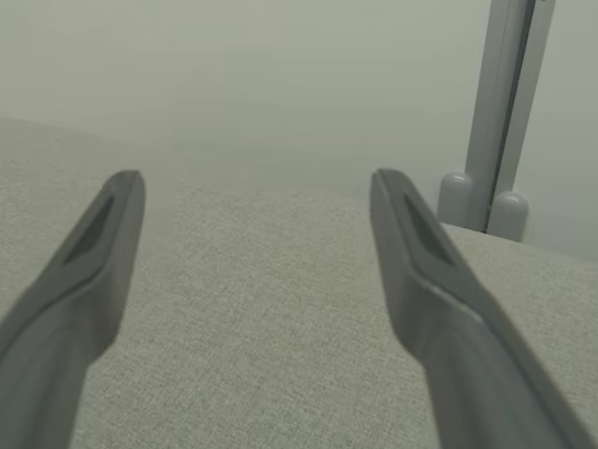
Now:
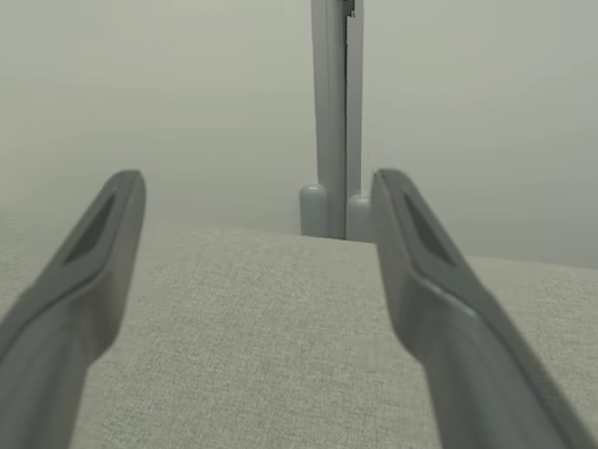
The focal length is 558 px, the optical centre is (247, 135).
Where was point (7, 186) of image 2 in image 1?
[144, 129]
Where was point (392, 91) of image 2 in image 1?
[572, 86]
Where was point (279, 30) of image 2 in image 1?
[452, 5]
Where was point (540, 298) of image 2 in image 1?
out of view
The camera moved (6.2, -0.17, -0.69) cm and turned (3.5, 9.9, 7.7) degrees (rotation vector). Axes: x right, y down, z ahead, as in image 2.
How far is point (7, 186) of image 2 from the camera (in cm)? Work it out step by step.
Same point in image 1: (144, 129)
Lens distortion: small
Corrected for the turn = (144, 129) rotated by (-3.5, -9.9, -7.7) degrees = (42, 185)
Disparity in x = 42 − 7 = 35 px
Pixels from centre = 42 − 247 = -205 px
Depth = (focal length × move right − pixels from centre × move ahead) ÷ disparity = (558 × 6.2 − (-205) × (-0.69)) ÷ 35 = (3459.6 − 141.45) ÷ 35 = 3318.15 ÷ 35 = 94.8 cm
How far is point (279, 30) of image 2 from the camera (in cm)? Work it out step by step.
Same point in image 1: (452, 5)
Lens distortion: small
Corrected for the turn = (452, 5) rotated by (-3.5, -9.9, -7.7) degrees = (331, 27)
Disparity in x = 331 − 279 = 52 px
Pixels from centre = 331 − 247 = 84 px
Depth = (focal length × move right − pixels from centre × move ahead) ÷ disparity = (558 × 6.2 − 84 × (-0.69)) ÷ 52 = (3459.6 − (-57.96)) ÷ 52 = 3517.56 ÷ 52 = 67.6 cm
